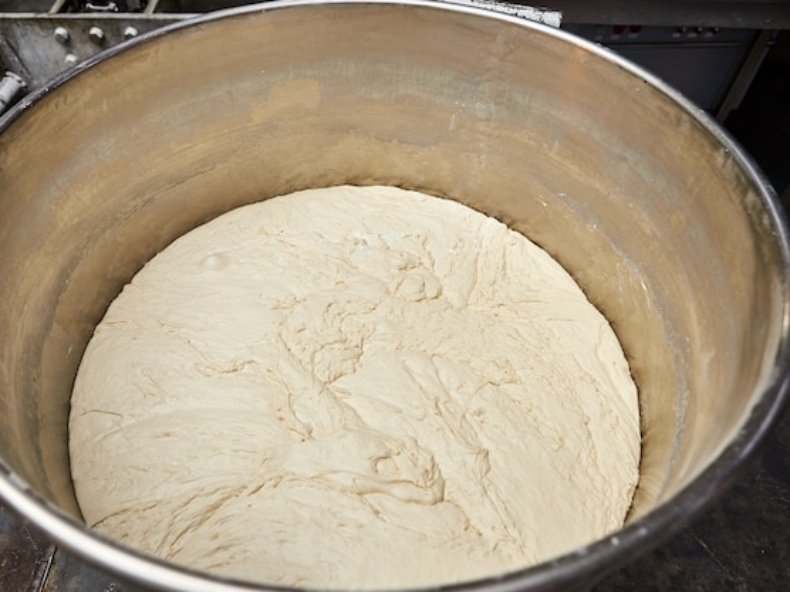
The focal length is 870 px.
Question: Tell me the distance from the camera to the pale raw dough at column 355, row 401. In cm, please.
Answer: 88.9cm

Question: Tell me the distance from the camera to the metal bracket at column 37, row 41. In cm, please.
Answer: 110.6cm

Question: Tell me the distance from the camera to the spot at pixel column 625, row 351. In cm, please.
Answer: 98.1cm

